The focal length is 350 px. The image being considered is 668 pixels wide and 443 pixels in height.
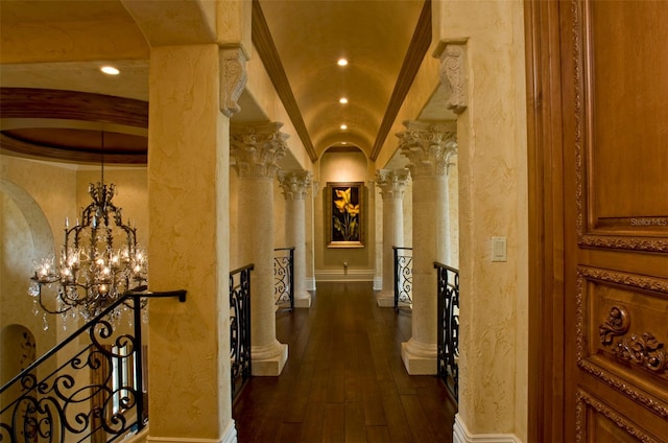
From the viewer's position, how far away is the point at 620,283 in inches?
50.3

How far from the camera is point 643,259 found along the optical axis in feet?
3.92

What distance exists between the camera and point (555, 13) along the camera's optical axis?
1614 mm

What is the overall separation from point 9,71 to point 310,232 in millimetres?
6195

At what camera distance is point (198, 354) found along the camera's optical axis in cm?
205

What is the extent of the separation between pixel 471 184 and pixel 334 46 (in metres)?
2.79

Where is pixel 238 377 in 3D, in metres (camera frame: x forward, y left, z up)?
(3.38, 0.93, -1.52)

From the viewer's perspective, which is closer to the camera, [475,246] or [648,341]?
[648,341]

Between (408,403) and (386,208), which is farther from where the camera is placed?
(386,208)

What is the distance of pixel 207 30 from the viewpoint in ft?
6.56

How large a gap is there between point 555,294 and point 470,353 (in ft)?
1.97

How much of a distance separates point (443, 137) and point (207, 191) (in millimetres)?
2571

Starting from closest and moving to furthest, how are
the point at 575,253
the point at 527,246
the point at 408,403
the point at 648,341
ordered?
the point at 648,341
the point at 575,253
the point at 527,246
the point at 408,403

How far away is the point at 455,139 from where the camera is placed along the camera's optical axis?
374 centimetres

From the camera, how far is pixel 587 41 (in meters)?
1.41

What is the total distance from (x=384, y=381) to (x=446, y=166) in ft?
7.60

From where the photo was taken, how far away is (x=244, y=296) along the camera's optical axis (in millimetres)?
3463

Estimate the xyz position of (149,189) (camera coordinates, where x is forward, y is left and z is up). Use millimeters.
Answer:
(2076, 1102, 190)

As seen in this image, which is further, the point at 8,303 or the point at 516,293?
the point at 8,303

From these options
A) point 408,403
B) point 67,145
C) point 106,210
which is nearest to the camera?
point 408,403

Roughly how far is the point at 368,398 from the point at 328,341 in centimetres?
160

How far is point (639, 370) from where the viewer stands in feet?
4.03

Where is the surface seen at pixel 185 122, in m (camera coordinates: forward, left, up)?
(2.07, 0.89, 0.59)
